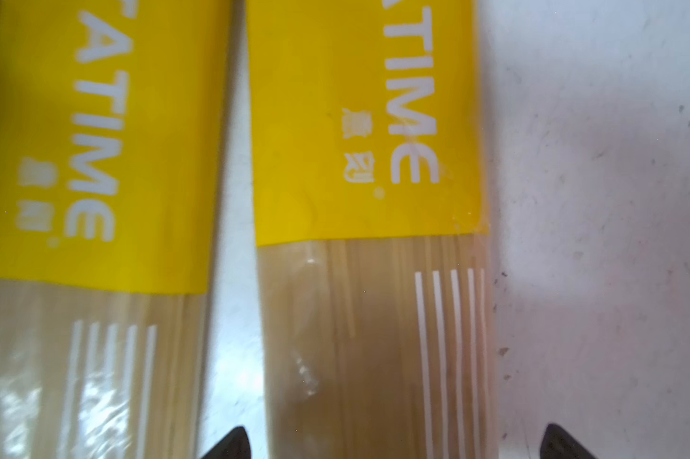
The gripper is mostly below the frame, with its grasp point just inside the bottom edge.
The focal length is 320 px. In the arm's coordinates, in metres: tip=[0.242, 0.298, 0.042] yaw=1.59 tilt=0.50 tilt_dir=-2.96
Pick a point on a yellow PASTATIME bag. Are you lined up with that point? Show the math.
Yellow PASTATIME bag: at (366, 95)
Where the gripper would land: (388, 431)
Error right in the picture ≈ -0.007 m
Error up in the picture ≈ 0.101 m
Picture right, in the arm's axes = (cos(yaw), sin(yaw)) = (cos(1.59), sin(1.59)) = (-0.019, 1.000)
Picture up, in the arm's axes = (-sin(yaw), cos(yaw)) = (-1.000, -0.019)
Move = error right × picture right + error up × picture up = -0.007 × (-0.019, 1.000) + 0.101 × (-1.000, -0.019) = (-0.101, -0.009) m
Goal = tip + move = (0.242, 0.298) + (-0.101, -0.009) = (0.141, 0.289) m
Length of the move = √((-0.101)² + (-0.009)²) = 0.101 m
Lined up (within 0.02 m)? 0.101 ≥ 0.02, so no
